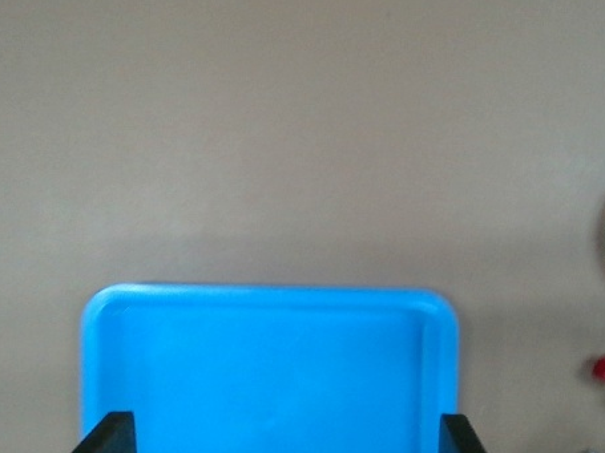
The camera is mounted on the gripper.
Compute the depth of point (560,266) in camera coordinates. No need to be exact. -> Looks like 47 centimeters.
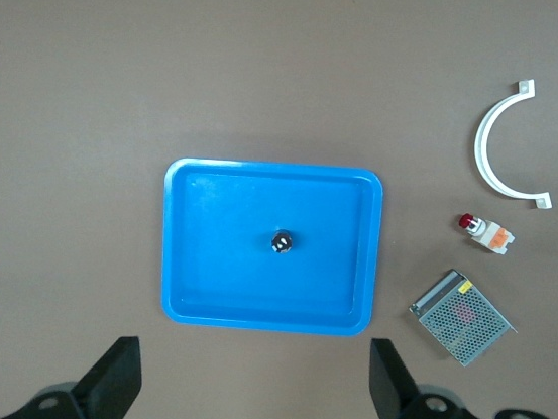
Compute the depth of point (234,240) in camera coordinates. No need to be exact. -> Looks like 63 centimeters.
